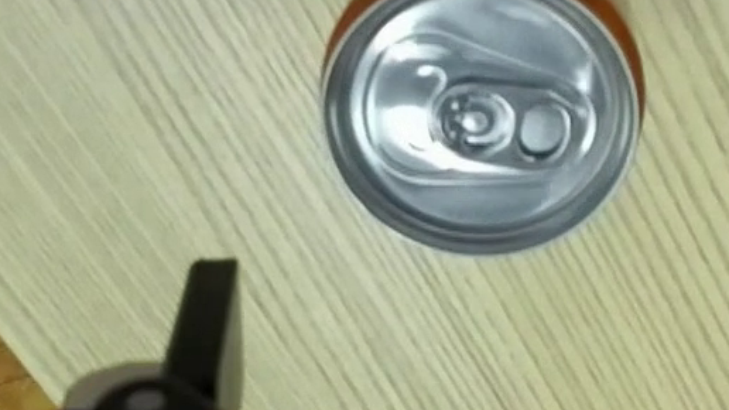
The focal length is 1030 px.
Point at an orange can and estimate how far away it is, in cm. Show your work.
Location: (481, 86)
Opposite edges: (324, 84), (620, 17)
Span in pixels = √((620 − 324)² + (84 − 17)²) = 303 px
Real span ≈ 5.0 cm
Depth = focal length × real span ÷ span in pixels = 1030 × 5.0 ÷ 303 = 17.0 cm
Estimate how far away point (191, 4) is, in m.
0.288
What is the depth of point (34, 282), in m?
0.345
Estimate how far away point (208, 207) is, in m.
0.318
